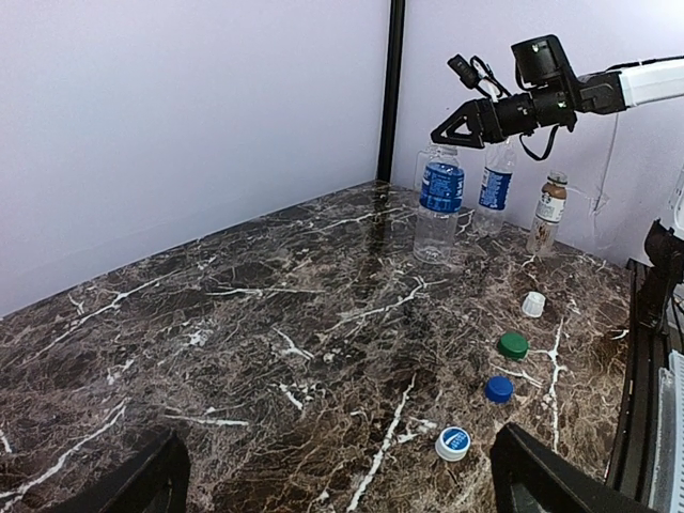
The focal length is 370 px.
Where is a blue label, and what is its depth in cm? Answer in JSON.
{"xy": [442, 179], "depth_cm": 53.7}
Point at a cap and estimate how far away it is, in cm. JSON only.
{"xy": [499, 387], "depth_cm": 34.9}
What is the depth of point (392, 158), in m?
1.054
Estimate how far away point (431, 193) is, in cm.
55.6
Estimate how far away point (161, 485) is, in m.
0.076
